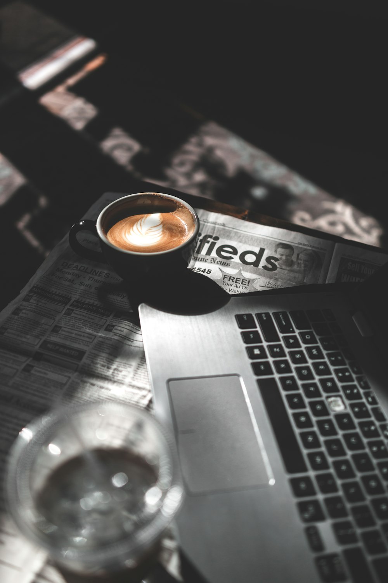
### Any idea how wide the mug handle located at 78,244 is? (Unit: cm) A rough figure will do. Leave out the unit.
3

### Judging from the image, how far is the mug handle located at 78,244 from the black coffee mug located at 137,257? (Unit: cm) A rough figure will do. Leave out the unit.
8

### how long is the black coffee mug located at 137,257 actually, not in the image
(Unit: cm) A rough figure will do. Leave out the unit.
12

